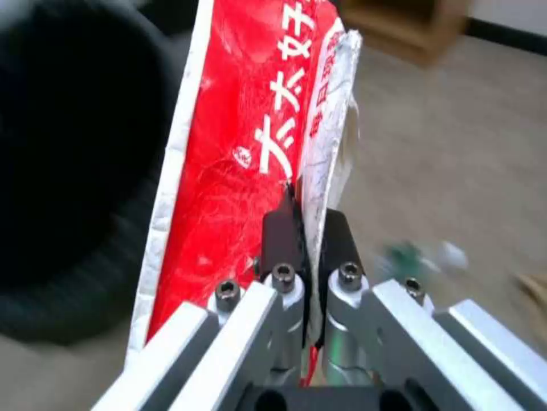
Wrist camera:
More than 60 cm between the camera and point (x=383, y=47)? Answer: Yes.
